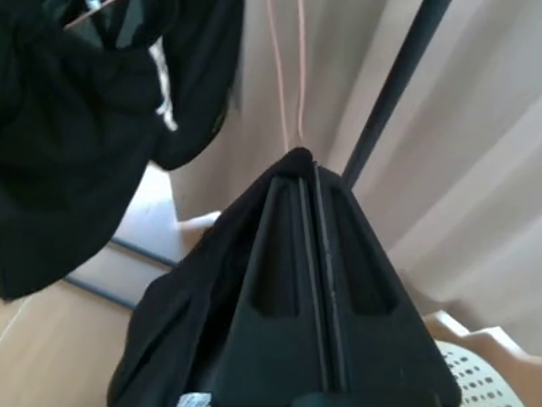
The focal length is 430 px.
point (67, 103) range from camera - 0.46 metres
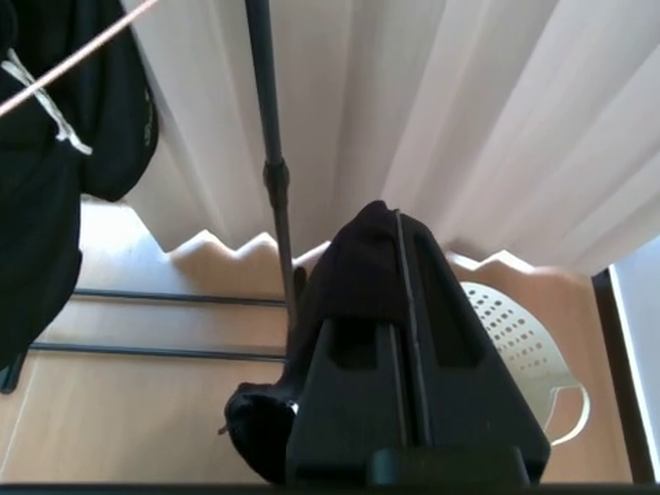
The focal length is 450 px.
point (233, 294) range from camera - 1.32 metres
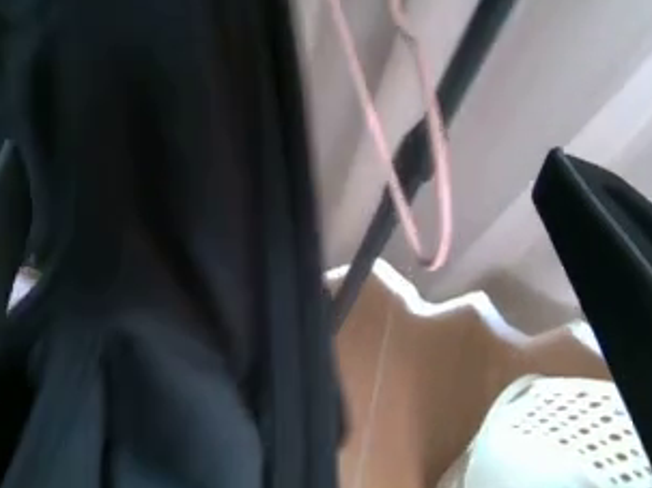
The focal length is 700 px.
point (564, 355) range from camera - 1.35 metres
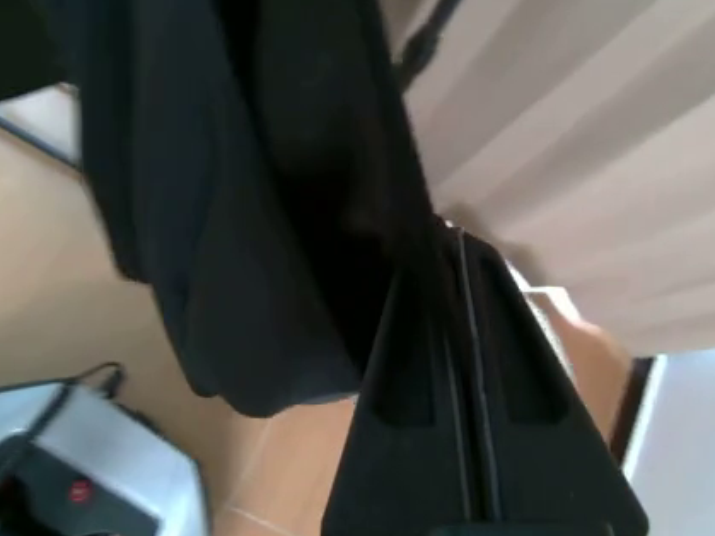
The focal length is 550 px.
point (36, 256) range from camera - 1.15 metres
